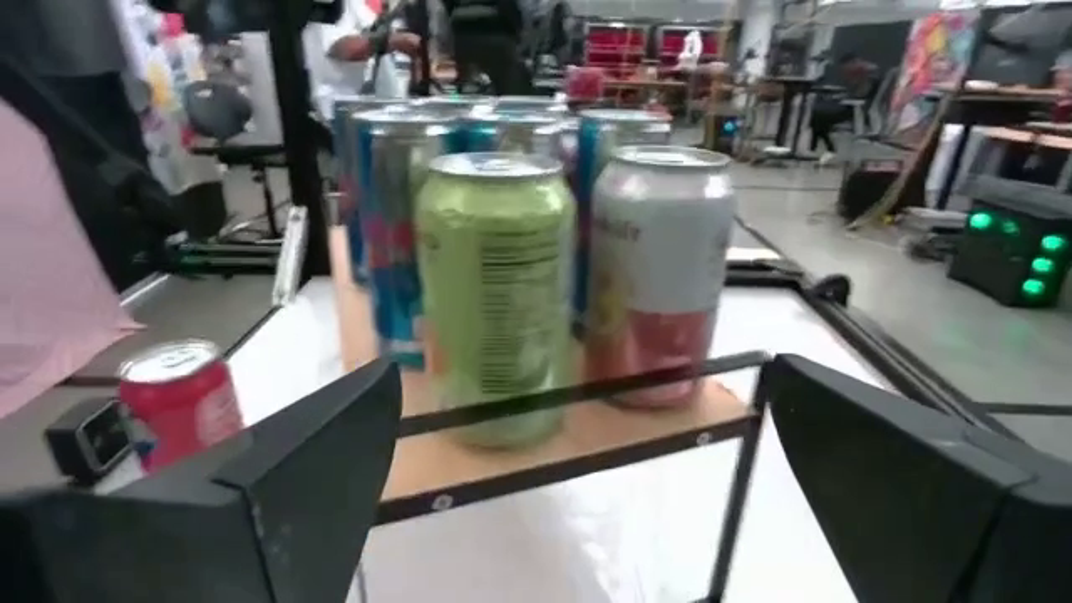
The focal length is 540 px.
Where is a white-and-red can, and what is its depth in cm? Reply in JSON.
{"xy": [660, 275], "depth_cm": 24.1}
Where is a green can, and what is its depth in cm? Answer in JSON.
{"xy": [494, 293], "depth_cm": 21.3}
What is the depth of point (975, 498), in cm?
6.4
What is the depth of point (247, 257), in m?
0.863
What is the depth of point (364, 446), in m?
0.085
